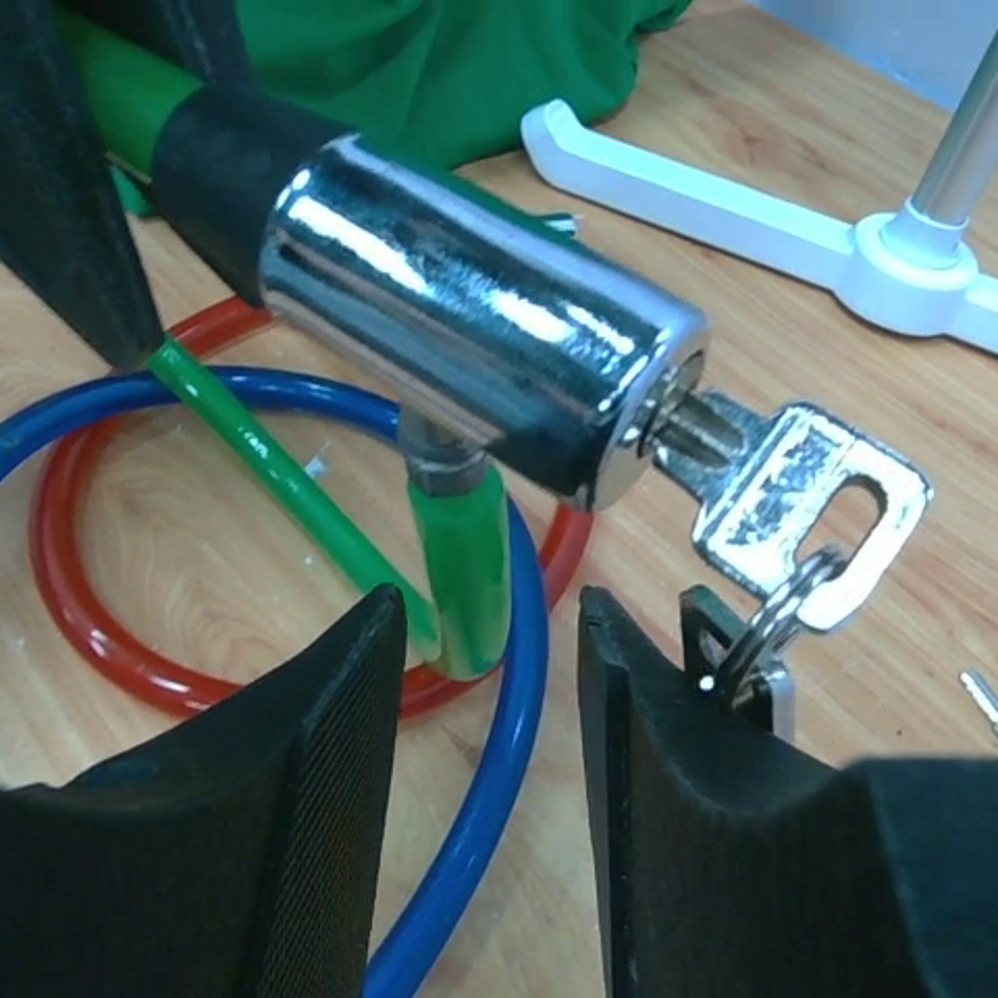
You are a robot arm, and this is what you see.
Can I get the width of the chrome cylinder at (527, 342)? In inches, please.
0.8 in.

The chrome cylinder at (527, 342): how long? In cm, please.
4.1 cm.

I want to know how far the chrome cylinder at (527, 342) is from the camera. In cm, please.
7.7 cm.

